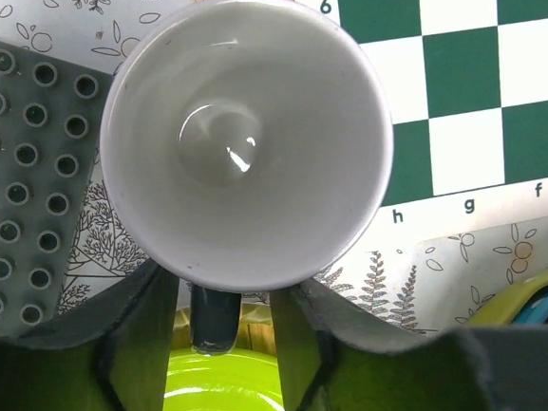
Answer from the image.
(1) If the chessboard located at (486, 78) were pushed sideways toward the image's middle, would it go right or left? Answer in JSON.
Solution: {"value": "left"}
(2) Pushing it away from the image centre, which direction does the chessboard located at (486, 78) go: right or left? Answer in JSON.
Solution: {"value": "right"}
